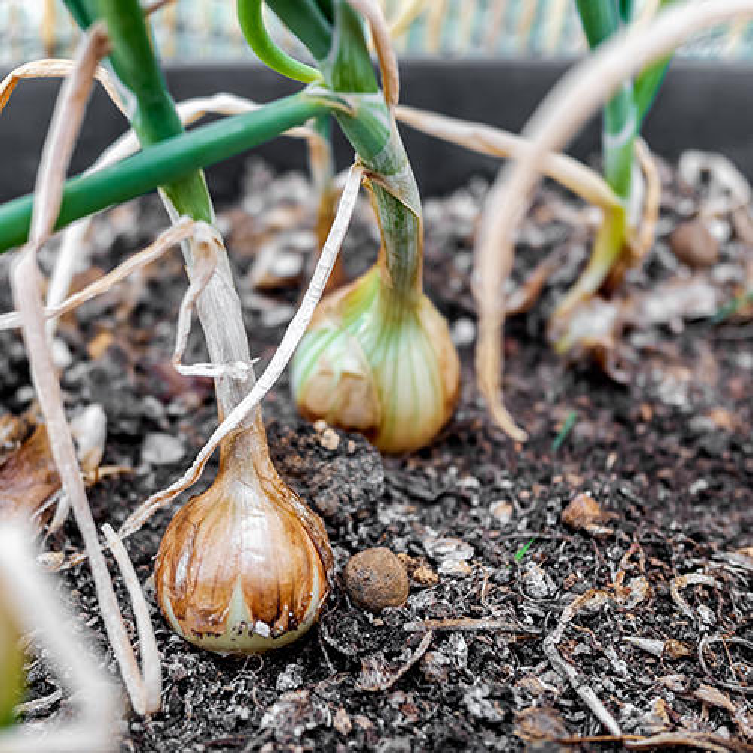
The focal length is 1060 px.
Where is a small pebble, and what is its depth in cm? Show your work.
Pixel: (377, 580)
Edge pixels: (351, 557), (402, 603)
Apparent size = sqrt((402 - 351)^2 + (603 - 557)^2) = 69 px
Real size ≈ 2.3 cm
Distance from the camera = focal length * real size / apparent size = 1060 * 2.3 / 69 = 35.3 cm
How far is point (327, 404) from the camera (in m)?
0.415
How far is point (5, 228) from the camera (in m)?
0.284
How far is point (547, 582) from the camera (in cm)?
36.8
